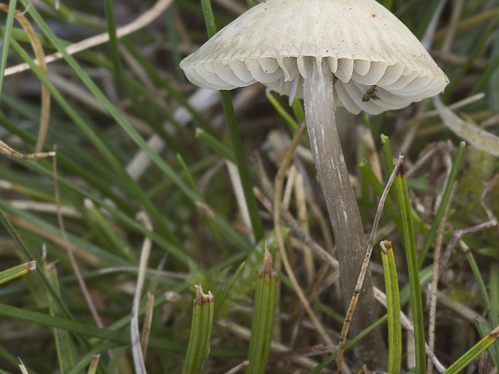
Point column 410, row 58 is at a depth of 4 inches.
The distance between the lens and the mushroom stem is 4 inches.
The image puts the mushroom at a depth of 4 inches.
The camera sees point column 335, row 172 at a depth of 4 inches.
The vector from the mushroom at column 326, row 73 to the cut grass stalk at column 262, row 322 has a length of 1 inch.
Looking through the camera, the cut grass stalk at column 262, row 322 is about 4 inches away.
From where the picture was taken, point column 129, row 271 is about 5 inches away.
